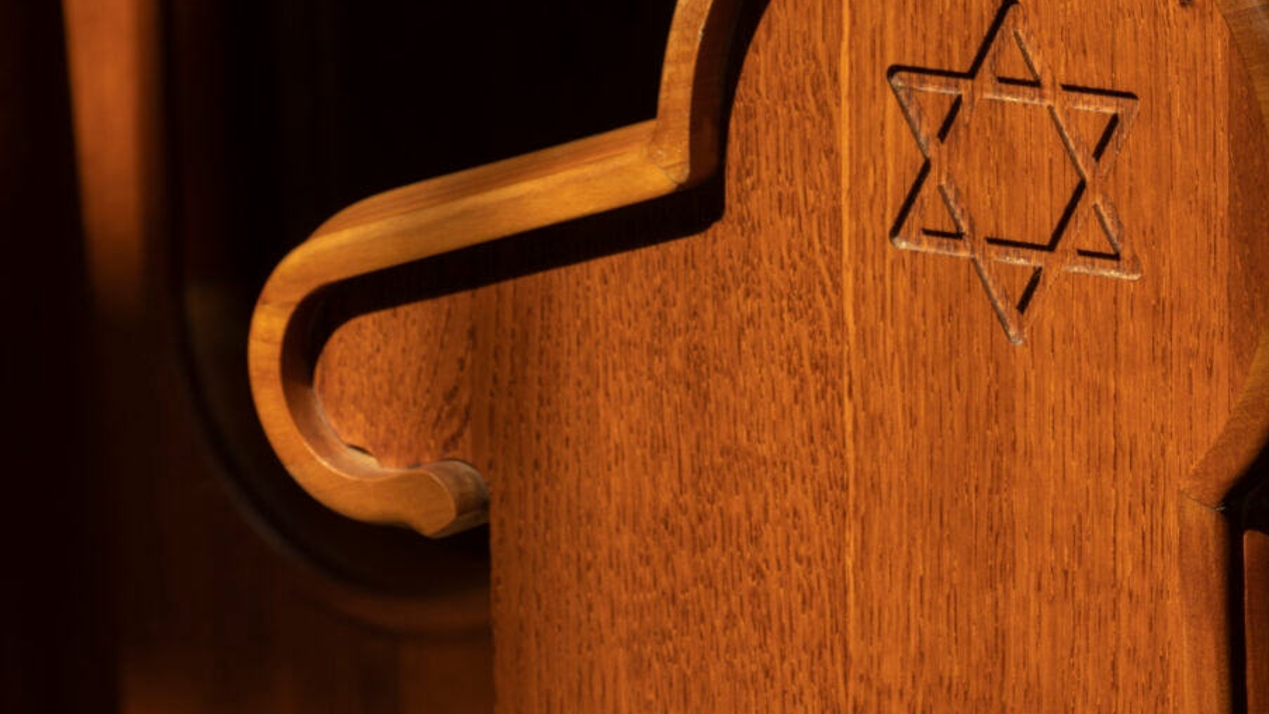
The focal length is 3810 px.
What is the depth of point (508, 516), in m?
1.43
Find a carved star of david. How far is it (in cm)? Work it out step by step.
Location: (953, 114)
Endpoints: (984, 37), (1023, 340)
Size in pixels = √((1023 - 984)² + (340 - 37)²) = 305 px
Physical size ≈ 10.0 cm
Depth = focal length × physical size / size in pixels = 3810 × 10.0 / 305 = 124.9 cm
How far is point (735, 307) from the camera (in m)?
1.34
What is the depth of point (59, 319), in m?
1.76
